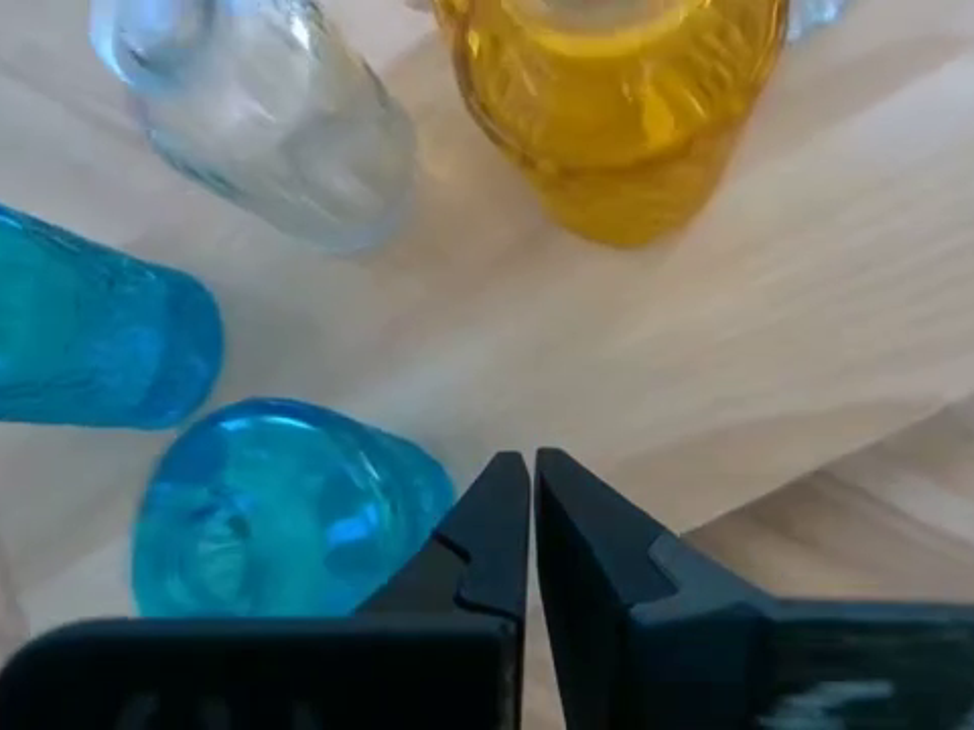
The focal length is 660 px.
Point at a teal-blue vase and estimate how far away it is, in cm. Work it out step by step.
Pixel: (17, 325)
Edge pixels: (6, 421), (18, 214)
Size in pixels = √((18 − 6)² + (421 − 214)²) = 207 px
Physical size ≈ 5.8 cm
Depth = focal length × physical size ÷ size in pixels = 660 × 5.8 ÷ 207 = 18.5 cm
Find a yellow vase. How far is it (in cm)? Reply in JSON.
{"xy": [611, 84], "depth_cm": 12.8}
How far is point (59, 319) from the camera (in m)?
0.182
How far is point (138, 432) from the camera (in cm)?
25.8
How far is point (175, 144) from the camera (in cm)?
17.1
